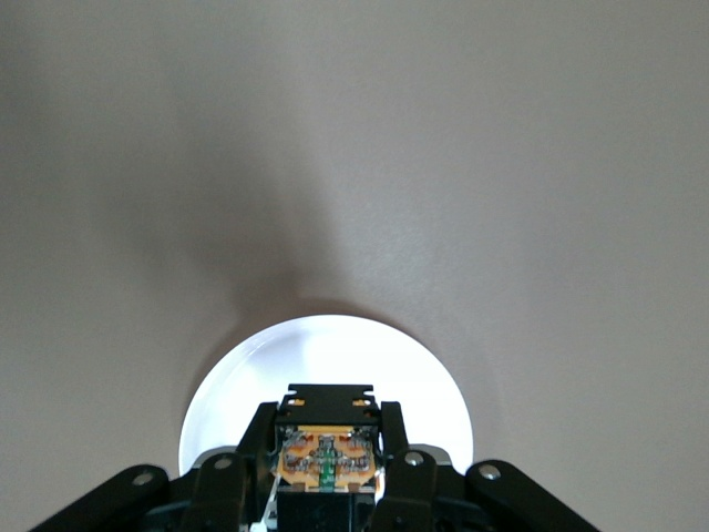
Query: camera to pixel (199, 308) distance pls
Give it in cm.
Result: 27.1 centimeters
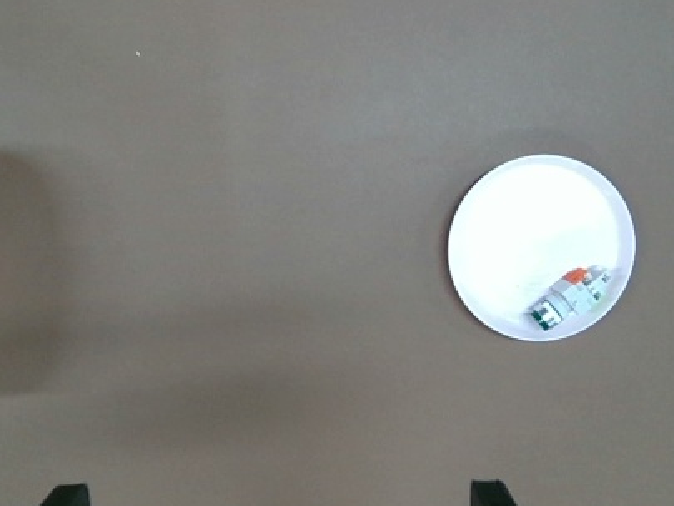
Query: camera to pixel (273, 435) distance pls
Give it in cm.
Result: 67.3 centimeters
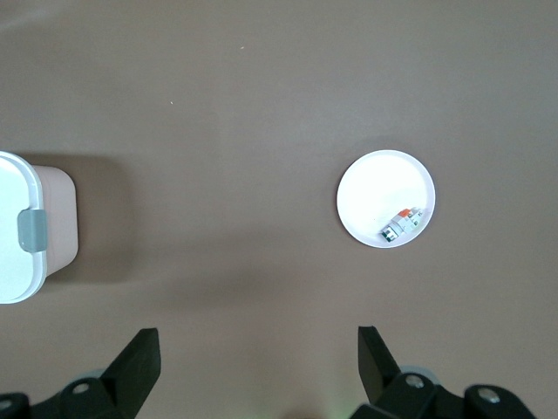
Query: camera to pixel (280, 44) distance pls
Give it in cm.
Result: 62.0 centimeters
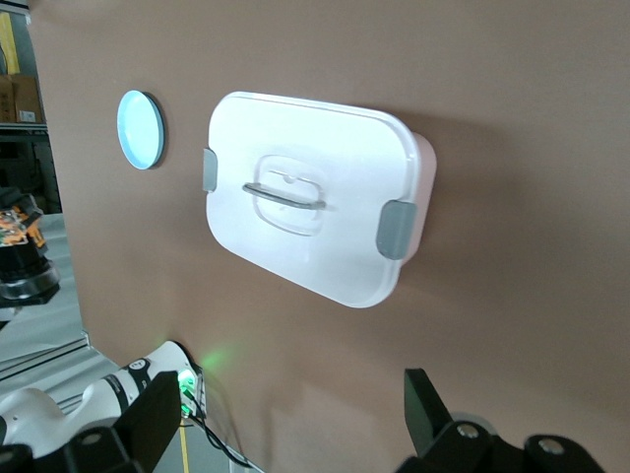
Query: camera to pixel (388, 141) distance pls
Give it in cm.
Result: 40.1 centimeters
